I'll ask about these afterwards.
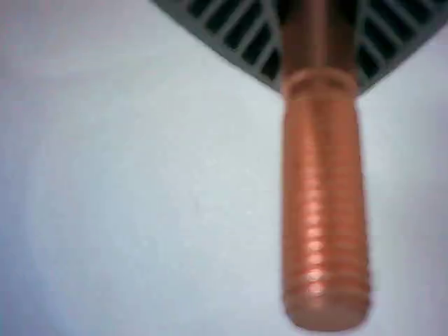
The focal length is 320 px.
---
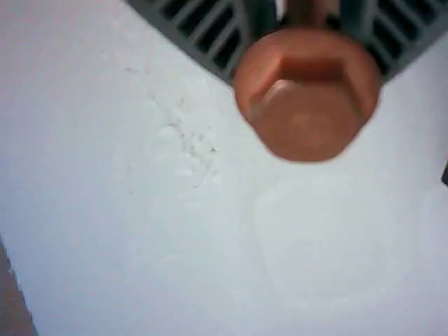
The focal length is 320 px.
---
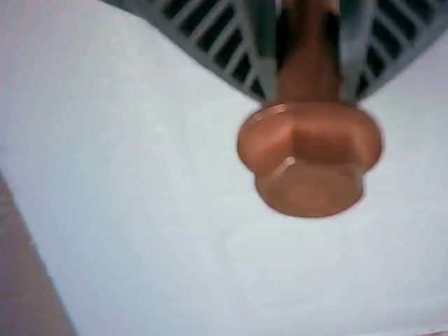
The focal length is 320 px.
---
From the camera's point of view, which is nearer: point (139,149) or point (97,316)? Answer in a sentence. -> Point (97,316) is closest.
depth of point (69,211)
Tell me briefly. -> Roughly 0.272 meters from the viewpoint.
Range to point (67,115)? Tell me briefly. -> Depth: 0.289 meters.
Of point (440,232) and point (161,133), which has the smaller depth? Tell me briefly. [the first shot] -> Point (161,133), by the look of it.
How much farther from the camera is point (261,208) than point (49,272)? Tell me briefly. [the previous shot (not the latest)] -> Looks like 0.048 meters.
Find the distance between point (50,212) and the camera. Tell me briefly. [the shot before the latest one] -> About 0.211 meters.
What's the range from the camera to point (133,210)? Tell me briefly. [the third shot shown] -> Depth: 0.286 meters.
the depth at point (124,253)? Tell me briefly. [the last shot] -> Somewhere near 0.275 meters.
